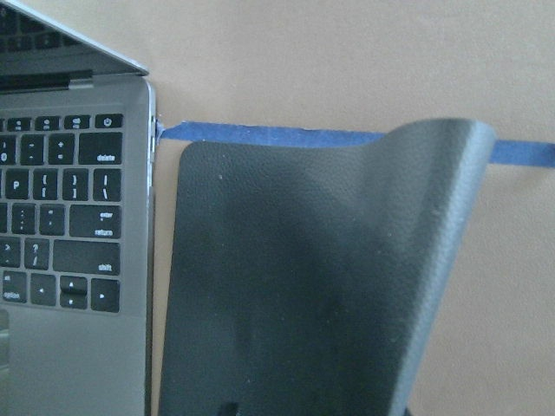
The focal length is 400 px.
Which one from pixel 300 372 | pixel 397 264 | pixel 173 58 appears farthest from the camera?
pixel 173 58

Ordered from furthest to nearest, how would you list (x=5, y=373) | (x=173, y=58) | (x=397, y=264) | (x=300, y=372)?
(x=5, y=373), (x=173, y=58), (x=300, y=372), (x=397, y=264)

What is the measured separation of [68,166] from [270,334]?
13.5cm

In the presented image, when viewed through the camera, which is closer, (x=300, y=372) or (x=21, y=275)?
(x=300, y=372)

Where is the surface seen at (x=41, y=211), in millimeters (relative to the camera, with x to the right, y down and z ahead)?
(-128, 3, 216)

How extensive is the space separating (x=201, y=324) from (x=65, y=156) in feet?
0.371

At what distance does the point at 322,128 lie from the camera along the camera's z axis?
0.602 ft

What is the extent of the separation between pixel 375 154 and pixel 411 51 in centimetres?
5.1

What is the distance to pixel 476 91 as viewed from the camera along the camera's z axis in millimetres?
167

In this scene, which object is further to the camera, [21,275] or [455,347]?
[21,275]

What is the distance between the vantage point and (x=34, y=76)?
0.215 meters

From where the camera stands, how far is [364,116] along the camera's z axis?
0.586ft

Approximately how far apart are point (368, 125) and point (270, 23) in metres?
0.068

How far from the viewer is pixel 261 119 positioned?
0.627 feet

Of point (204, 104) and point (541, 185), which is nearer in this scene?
point (541, 185)

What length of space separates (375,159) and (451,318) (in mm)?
74

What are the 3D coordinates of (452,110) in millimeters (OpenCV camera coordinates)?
(73, -41, 169)

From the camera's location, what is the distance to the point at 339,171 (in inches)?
6.74

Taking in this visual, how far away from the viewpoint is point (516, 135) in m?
0.163

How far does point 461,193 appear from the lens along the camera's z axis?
0.145 metres

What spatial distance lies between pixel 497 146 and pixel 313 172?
0.249 ft

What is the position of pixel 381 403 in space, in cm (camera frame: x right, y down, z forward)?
(4.1, 7.8, 15.8)

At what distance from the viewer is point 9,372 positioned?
225 mm
